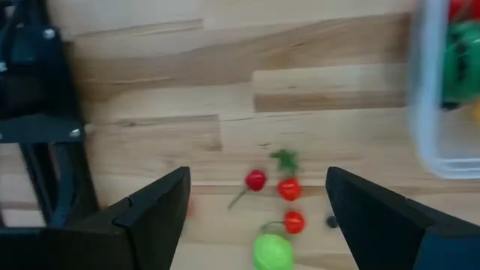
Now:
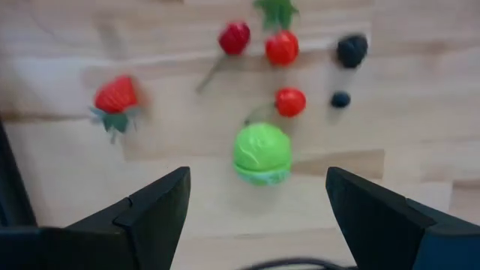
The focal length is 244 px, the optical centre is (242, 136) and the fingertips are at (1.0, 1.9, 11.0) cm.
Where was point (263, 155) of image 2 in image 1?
[271, 264]
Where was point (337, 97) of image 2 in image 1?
[329, 222]
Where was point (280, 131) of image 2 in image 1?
[286, 241]
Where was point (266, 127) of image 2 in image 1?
[276, 240]
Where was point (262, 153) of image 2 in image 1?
[271, 262]
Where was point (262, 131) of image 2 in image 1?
[272, 243]
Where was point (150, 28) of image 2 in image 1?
[199, 164]
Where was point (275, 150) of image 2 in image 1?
[280, 260]
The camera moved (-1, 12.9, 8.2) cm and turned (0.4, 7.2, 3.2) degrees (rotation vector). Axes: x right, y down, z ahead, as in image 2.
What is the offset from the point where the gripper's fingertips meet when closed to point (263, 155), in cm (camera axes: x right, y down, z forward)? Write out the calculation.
In image 1: (271, 264)
Lens distortion: small
Without the rotation = (271, 264) rotated by (-0.4, -7.2, -3.2) degrees = (247, 264)
Parallax in y = 264 - 155 = 109 px
Pixels from centre = 264 - 136 = 128 px
Depth = (focal length * move down - pixels from centre * move ahead) / parallax = (244 * 12.9 - 128 * 8.2) / 109 = (3147.6 - 1049.6) / 109 = 2098 / 109 = 19.2 cm
Right of the camera = (x - centre x) * depth / focal length = (263 - 242) * 19.2 / 244 = 1.7 cm
Down from the camera = (y - centre y) * depth / focal length = (155 - 136) * 19.2 / 244 = 1.5 cm
Offset = (right, down, depth) - fingertips = (1.7, 1.5, 19.2) - (1.0, 1.9, 11.0) = (0.7, -0.4, 8.2) cm
Between the fingers? no
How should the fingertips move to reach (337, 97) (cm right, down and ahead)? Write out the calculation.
In image 1: (329, 222)
Lens distortion: small
Without the rotation = (329, 222) rotated by (-0.4, -7.2, -3.2) degrees = (300, 217)
Parallax in y = 217 - 97 = 120 px
Pixels from centre = 217 - 136 = 81 px
Depth = (focal length * move down - pixels from centre * move ahead) / parallax = (244 * 12.9 - 81 * 8.2) / 120 = (3147.6 - 664.2) / 120 = 2483.4 / 120 = 20.7 cm
Right of the camera = (x - centre x) * depth / focal length = (337 - 242) * 20.7 / 244 = 8.1 cm
Down from the camera = (y - centre y) * depth / focal length = (97 - 136) * 20.7 / 244 = -3.3 cm
Offset = (right, down, depth) - fingertips = (8.1, -3.3, 20.7) - (1.0, 1.9, 11.0) = (7.1, -5.2, 9.7) cm
Between the fingers? no
